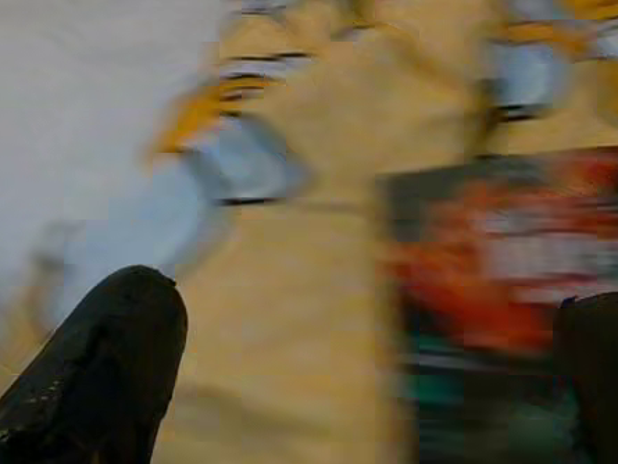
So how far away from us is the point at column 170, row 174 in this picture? About 296 millimeters
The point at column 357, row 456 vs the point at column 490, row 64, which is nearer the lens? The point at column 357, row 456
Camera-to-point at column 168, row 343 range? About 92 millimeters
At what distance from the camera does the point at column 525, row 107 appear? About 366 millimeters
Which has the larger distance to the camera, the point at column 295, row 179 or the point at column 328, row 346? The point at column 295, row 179
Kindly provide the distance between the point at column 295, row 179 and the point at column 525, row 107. About 173 millimeters
